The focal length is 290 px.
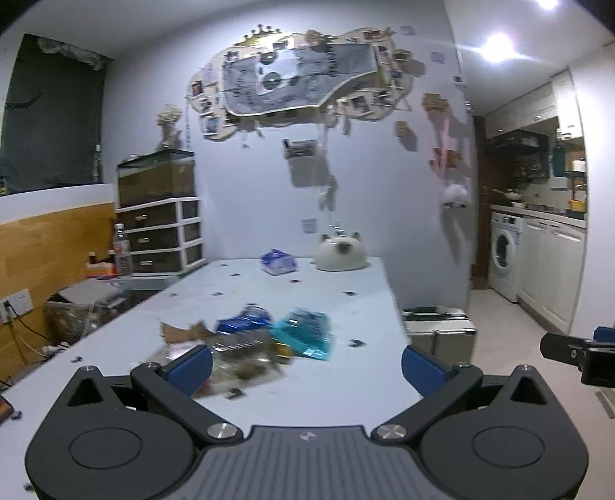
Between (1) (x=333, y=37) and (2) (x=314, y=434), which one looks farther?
(1) (x=333, y=37)

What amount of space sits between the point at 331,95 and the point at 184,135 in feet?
2.182

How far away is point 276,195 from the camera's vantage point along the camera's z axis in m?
1.108

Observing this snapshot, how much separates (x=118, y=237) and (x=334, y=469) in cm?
122.2

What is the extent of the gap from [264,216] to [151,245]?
475 millimetres

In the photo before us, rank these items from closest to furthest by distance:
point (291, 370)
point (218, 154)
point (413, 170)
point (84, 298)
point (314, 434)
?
1. point (314, 434)
2. point (291, 370)
3. point (84, 298)
4. point (413, 170)
5. point (218, 154)

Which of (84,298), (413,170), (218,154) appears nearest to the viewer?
(84,298)

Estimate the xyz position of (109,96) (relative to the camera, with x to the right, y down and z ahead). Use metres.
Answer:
(-1.088, -1.023, 1.052)

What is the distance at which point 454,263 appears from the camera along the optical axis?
3.471ft

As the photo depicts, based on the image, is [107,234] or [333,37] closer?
[333,37]

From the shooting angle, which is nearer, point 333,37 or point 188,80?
point 333,37

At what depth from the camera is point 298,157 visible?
104.5cm

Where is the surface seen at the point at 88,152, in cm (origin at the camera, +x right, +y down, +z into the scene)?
(-114.0, -67.4, 106.1)

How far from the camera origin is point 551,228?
156.8 cm

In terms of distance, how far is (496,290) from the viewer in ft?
8.477

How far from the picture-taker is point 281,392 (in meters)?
0.374

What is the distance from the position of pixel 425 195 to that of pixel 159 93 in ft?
4.259

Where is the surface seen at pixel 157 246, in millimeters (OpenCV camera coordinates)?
(-583, -138, 1011)

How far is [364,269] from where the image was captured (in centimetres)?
95.2

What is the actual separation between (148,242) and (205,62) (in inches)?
33.79

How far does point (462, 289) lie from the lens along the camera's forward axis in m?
1.078

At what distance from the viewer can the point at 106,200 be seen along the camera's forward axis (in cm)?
117.4

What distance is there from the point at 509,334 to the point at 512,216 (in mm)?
1166
